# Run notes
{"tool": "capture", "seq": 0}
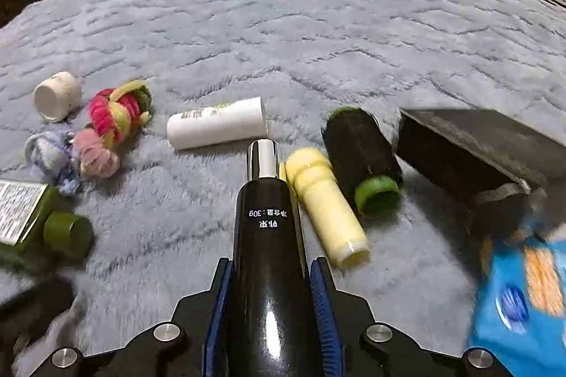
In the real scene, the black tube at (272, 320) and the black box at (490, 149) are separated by nine centimetres, point to point.
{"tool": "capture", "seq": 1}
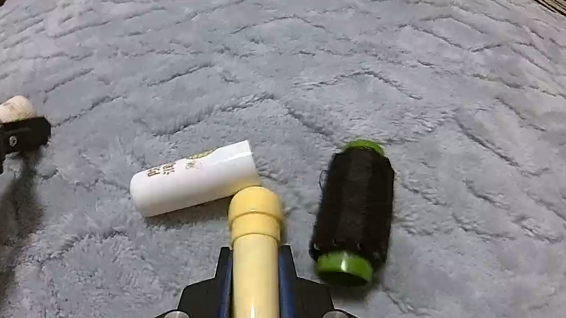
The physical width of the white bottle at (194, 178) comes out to two centimetres.
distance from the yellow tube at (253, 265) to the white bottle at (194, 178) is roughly four centimetres
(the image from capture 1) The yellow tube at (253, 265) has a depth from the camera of ten centimetres.
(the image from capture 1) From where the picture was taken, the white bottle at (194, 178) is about twelve centimetres away.
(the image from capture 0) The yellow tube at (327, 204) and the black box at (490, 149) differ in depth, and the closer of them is the black box.
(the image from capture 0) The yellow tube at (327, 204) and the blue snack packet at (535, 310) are eight centimetres apart.
